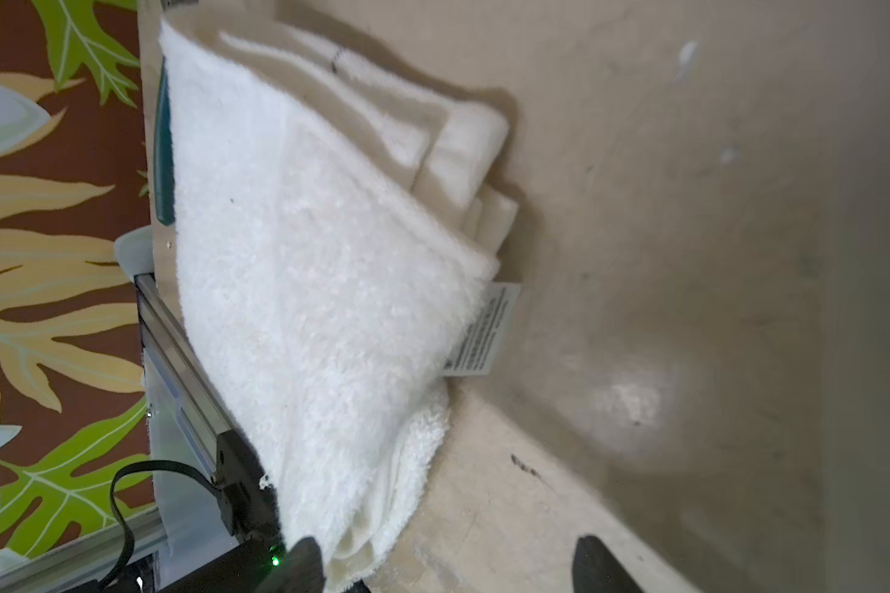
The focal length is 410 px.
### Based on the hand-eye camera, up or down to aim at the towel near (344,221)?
Up

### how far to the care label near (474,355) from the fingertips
About 50 millimeters

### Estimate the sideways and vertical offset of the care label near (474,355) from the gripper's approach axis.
Right: 8 millimeters, up: 26 millimeters

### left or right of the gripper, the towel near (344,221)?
Left

